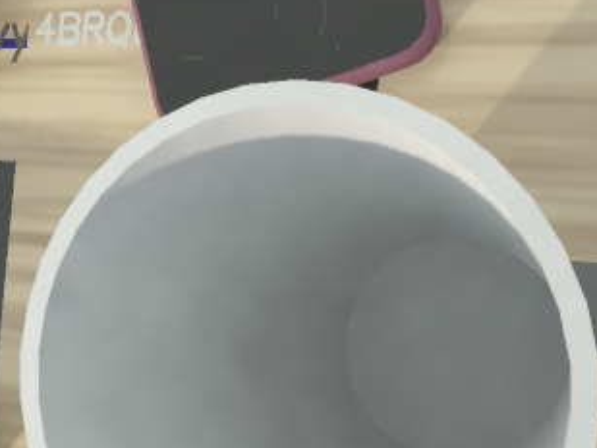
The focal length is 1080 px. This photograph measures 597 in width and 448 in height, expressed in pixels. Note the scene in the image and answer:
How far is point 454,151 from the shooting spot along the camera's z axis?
0.429 feet

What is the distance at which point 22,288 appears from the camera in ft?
0.923

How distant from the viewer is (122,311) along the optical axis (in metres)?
0.166

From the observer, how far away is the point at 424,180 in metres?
0.175

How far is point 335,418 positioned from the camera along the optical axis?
22.9 centimetres
